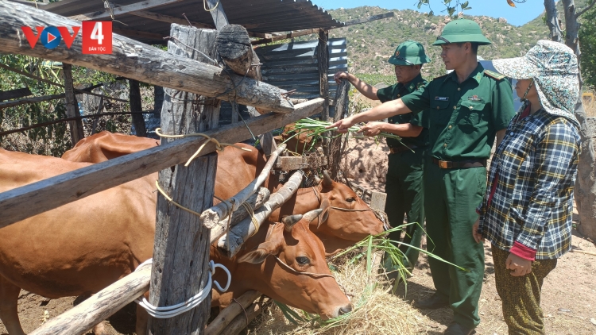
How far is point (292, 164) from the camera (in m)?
4.207
